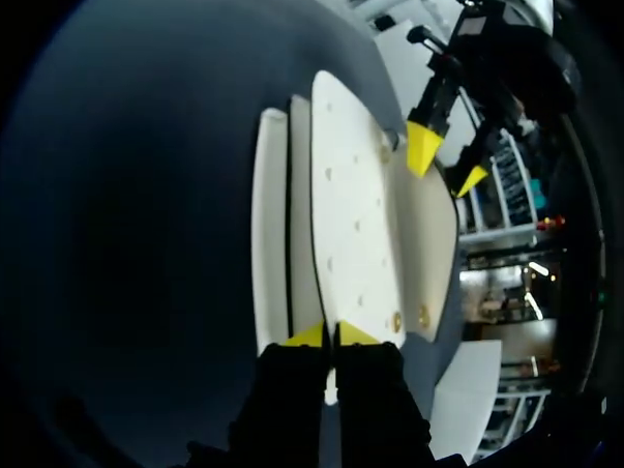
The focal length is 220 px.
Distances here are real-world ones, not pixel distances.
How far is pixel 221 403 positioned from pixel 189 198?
0.127m

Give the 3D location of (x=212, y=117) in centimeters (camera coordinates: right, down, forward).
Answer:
(-7.1, -8.2, 12.8)

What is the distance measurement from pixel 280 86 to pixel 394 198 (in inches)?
6.01

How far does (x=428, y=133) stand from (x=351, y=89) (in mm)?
205

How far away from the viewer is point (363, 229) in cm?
13.8

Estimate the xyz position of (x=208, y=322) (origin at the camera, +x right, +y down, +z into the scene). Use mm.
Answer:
(-60, 50, 109)

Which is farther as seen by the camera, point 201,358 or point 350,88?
point 350,88

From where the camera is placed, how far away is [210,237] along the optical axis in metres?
0.120

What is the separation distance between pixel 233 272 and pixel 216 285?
13mm

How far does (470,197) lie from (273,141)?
8.539 feet

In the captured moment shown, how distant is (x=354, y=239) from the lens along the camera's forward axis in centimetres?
12.9

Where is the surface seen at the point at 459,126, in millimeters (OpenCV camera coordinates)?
(342, -258, 387)

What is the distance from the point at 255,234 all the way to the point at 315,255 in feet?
0.180

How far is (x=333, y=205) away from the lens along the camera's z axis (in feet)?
0.385

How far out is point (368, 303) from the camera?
0.434 ft

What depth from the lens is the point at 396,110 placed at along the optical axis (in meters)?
0.388

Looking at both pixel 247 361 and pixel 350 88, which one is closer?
pixel 247 361

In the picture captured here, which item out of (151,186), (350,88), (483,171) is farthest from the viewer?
(350,88)

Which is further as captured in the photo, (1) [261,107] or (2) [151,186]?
(1) [261,107]

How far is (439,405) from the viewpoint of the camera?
1.009ft

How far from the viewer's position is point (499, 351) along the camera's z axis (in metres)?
0.374

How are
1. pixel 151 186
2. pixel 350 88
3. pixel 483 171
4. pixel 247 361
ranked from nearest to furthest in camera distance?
1. pixel 151 186
2. pixel 247 361
3. pixel 483 171
4. pixel 350 88

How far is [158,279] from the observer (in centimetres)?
9.5
